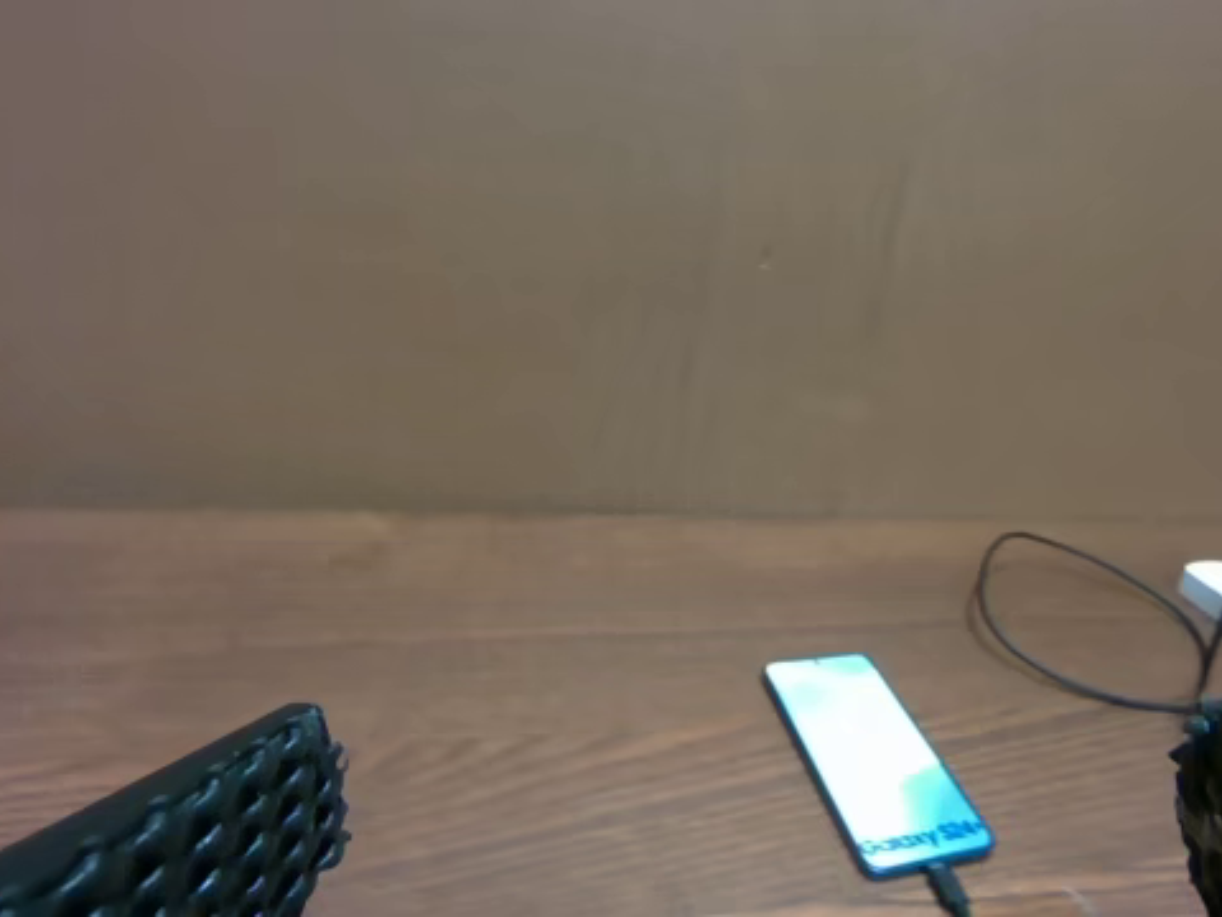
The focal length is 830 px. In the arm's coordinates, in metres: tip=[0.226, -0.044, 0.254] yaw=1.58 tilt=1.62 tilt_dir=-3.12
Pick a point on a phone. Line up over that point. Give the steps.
Phone: pixel (915, 826)
Going straight down, the gripper lands: below the image
Gap right in the image ≈ 0.132 m
Gap up in the image ≈ 0.240 m
Image right, in the arm's axes = (cos(yaw), sin(yaw)) = (cos(1.58), sin(1.58)) = (-0.009, 1.000)
Image up, in the arm's axes = (-sin(yaw), cos(yaw)) = (-1.000, -0.009)
Move = gap right × image right + gap up × image up = 0.132 × (-0.009, 1.000) + 0.240 × (-1.000, -0.009) = (-0.241, 0.130) m
Target = tip + move = (0.226, -0.044) + (-0.241, 0.130) = (-0.015, 0.086) m
Distance to move = √((-0.241)² + 0.130²) = 0.274 m
Lined up to begin with (within 0.02 m)? 0.274 ≥ 0.02, so no
